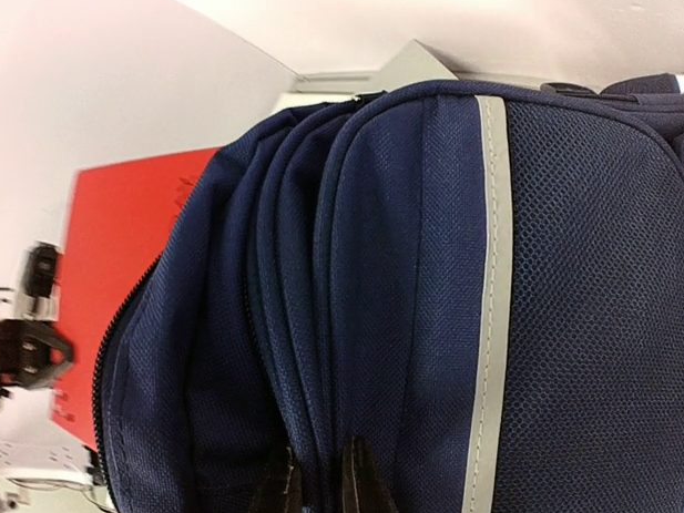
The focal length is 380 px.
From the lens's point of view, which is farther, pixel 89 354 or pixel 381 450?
pixel 89 354

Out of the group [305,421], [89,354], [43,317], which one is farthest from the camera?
[43,317]

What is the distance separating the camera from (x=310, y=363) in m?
0.077

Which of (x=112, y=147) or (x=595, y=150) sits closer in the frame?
(x=595, y=150)

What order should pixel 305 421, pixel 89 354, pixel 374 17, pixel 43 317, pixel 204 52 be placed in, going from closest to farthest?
pixel 305 421 < pixel 89 354 < pixel 43 317 < pixel 374 17 < pixel 204 52

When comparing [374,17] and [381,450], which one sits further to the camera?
[374,17]

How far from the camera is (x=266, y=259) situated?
0.260 feet

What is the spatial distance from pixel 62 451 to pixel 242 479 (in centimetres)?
66.6

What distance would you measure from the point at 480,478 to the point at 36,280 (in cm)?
38.6

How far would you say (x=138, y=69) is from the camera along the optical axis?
516 mm

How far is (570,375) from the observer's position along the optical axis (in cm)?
9.1

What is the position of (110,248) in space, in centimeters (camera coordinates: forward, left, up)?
(25.3, 17.5, 0.6)

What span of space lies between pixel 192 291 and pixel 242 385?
0.079 ft

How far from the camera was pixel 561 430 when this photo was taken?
0.090 metres

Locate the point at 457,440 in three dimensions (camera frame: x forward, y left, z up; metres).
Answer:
(0.086, -0.029, -0.046)

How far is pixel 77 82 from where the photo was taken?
1.515ft

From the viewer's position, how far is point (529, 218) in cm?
9.2

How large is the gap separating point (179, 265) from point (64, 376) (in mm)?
286

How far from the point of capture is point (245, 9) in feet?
1.562

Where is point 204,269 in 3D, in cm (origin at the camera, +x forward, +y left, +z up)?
(8.2, 3.1, -0.3)

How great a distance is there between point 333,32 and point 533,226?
1.563 ft

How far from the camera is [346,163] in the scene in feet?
0.273

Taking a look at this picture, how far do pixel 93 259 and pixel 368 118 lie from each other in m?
0.268
